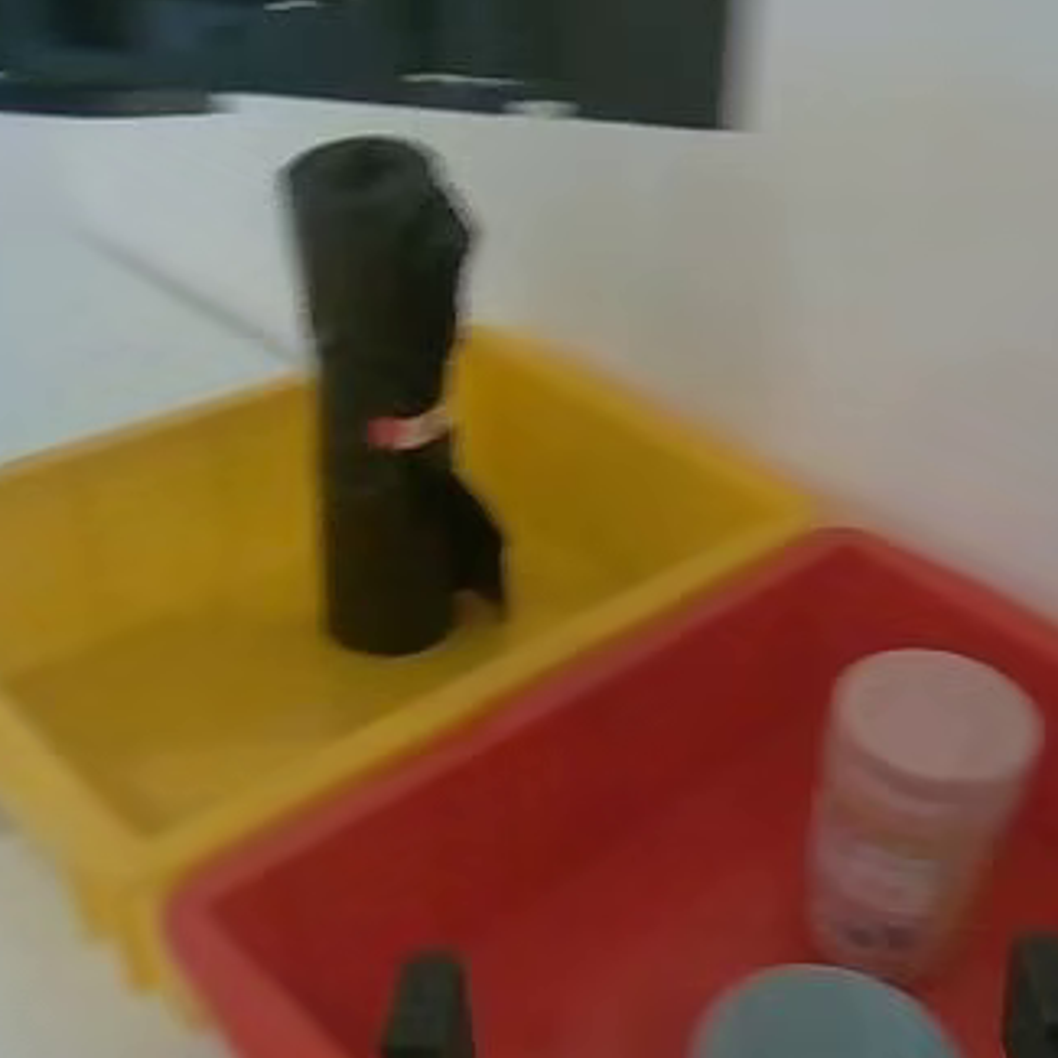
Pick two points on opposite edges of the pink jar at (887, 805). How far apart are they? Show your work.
True span ~ 4.6 cm
Edge pixels: (821, 783), (997, 842)
Apparent span = sqrt((997 - 821)**2 + (842 - 783)**2) = 186 px
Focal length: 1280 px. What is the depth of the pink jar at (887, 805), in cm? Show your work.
Distance = focal length * true span / apparent span = 1280 * 4.6 / 186 = 31.7 cm
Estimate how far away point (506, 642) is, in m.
0.44
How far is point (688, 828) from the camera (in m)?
0.39
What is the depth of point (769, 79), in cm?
38.5
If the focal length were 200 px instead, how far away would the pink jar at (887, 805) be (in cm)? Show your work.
Distance = focal length * true span / apparent span = 200 * 4.6 / 186 = 4.9 cm
